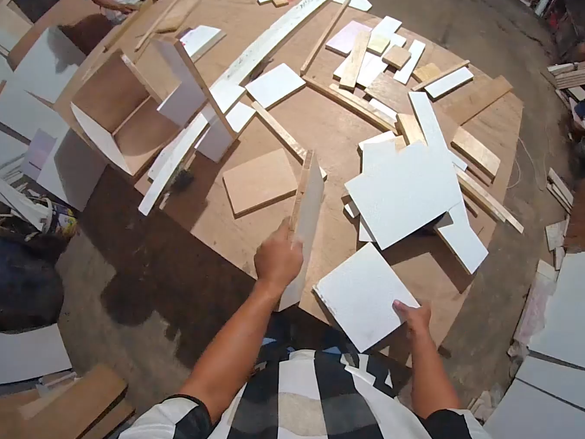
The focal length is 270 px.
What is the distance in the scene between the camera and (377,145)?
0.741 m

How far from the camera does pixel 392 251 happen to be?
2.292ft

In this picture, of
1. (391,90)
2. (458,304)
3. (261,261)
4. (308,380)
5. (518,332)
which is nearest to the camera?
(308,380)

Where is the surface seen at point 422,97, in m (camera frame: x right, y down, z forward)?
(0.460, -0.440, 0.797)

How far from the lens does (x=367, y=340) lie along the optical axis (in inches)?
25.59

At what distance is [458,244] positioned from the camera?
0.651 m

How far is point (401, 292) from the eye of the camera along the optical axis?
0.642 m

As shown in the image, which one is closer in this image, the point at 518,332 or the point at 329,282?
the point at 329,282

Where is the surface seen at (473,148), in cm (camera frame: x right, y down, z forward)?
(61.2, -24.5, 72.7)

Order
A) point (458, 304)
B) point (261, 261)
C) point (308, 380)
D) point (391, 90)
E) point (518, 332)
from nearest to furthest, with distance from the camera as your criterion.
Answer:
point (308, 380)
point (261, 261)
point (458, 304)
point (391, 90)
point (518, 332)

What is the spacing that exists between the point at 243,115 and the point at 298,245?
1.816 ft

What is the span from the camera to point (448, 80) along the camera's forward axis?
0.805 m

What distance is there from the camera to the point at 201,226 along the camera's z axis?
0.832 metres

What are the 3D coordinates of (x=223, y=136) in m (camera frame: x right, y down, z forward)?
(-0.233, -0.278, 0.846)

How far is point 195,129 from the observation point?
844mm

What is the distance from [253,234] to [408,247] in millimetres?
460

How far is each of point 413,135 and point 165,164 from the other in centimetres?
82.0

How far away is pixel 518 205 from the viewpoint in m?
1.376

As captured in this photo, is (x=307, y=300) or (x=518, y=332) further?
(x=518, y=332)

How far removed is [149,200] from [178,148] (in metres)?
0.203

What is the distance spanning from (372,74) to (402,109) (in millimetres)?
179

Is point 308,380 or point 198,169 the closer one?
point 308,380

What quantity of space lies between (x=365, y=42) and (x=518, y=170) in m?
1.483
